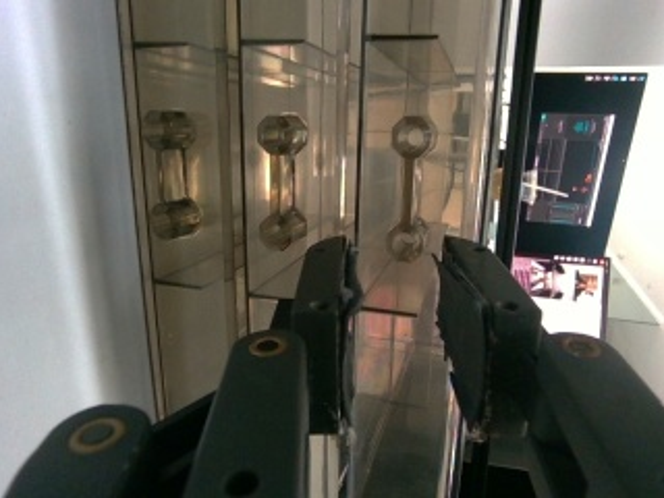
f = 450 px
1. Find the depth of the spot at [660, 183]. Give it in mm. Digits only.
1994
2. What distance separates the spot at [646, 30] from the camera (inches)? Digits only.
56.6
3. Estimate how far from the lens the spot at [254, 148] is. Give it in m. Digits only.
0.125
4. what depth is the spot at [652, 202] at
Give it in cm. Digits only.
204.4
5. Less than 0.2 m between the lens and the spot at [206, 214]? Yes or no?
yes
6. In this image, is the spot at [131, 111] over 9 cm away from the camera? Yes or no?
yes
